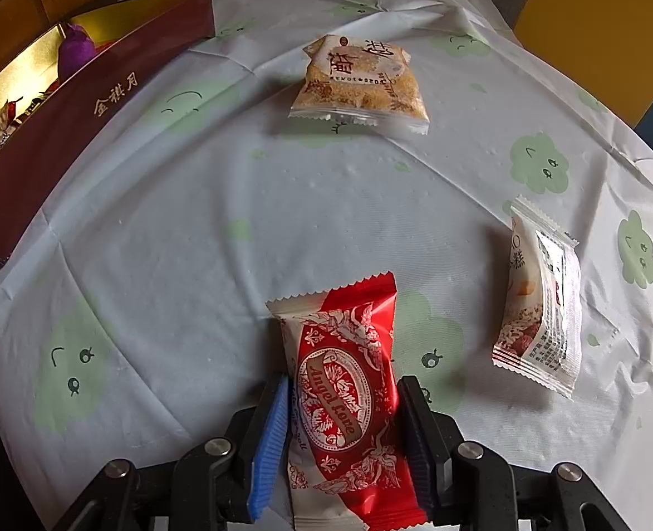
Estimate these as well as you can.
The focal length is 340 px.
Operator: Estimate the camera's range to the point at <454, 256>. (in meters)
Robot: 0.148 m.
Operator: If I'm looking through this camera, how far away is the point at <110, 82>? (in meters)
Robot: 0.175 m.
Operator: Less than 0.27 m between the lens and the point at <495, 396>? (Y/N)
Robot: Y.
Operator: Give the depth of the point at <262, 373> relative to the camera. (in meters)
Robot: 0.121 m.
